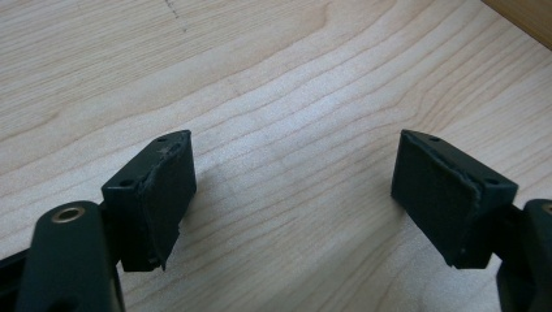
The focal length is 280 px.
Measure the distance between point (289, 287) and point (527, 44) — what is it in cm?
15.8

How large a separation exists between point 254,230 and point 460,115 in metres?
0.10

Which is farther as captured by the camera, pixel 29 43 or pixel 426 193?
pixel 29 43

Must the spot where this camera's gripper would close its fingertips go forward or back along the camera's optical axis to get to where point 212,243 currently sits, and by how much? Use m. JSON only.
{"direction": "back", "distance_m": 0.017}

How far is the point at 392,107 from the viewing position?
0.12m

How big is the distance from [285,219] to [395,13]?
4.72 inches

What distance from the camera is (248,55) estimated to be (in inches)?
5.12

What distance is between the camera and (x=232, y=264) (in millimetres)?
92

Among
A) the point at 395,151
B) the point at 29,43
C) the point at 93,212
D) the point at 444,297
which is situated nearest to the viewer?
the point at 93,212

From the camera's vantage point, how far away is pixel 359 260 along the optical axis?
9.3cm

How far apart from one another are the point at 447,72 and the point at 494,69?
0.073ft

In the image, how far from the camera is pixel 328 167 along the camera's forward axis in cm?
10.7

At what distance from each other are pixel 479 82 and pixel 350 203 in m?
0.09

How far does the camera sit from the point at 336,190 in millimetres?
103

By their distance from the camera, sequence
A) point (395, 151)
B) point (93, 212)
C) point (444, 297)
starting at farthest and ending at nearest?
point (395, 151)
point (444, 297)
point (93, 212)

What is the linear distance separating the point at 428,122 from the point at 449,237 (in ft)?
0.20

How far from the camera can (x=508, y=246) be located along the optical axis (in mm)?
59

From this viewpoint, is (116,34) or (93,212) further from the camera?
(116,34)

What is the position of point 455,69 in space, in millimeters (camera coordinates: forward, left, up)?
(128, -82, 40)

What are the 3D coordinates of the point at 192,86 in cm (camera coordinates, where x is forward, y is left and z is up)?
(12.2, 3.6, 3.0)

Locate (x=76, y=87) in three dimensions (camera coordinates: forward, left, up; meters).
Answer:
(0.120, 0.086, 0.030)

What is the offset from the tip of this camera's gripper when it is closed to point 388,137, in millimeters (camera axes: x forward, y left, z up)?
(1, -35, 10)

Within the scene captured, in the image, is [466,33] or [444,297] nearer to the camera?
[444,297]

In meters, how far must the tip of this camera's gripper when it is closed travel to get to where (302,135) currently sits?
0.01

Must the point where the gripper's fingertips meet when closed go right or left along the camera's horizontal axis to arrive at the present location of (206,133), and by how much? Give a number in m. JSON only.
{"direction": "left", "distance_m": 0.038}

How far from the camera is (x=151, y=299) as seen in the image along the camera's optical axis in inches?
3.42

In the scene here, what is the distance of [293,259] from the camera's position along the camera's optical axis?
0.09 meters
